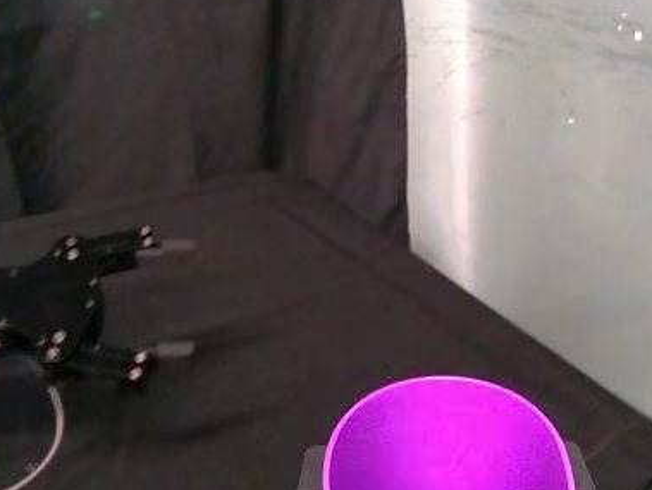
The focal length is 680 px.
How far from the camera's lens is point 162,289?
62.7cm

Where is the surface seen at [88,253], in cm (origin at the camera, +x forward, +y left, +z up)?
(40.9, 13.7, -0.5)

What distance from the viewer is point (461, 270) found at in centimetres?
112.3

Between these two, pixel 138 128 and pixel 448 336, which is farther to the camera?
pixel 138 128

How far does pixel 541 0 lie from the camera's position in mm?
807

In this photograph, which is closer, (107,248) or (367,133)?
(107,248)

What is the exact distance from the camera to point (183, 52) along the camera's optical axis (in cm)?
80.1

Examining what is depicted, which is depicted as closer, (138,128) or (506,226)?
(138,128)

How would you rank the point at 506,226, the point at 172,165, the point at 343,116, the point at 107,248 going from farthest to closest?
the point at 506,226 → the point at 343,116 → the point at 172,165 → the point at 107,248

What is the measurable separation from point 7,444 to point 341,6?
643 millimetres

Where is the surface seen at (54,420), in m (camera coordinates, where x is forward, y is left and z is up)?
(0.468, 0.180, -0.117)

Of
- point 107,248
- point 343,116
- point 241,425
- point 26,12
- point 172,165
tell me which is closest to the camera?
point 107,248

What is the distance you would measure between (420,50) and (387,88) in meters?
0.227

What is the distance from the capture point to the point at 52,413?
0.476 m

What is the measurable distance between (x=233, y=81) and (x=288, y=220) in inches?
8.08

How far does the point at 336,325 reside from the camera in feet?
1.823

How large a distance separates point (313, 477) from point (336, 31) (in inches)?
31.40

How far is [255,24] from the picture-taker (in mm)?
820

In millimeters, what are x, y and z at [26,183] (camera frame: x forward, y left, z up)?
(786, 330, 69)

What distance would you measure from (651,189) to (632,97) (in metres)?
0.104

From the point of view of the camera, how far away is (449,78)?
1.021 m

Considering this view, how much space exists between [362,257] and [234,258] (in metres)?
0.124

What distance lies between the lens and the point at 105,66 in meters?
0.778
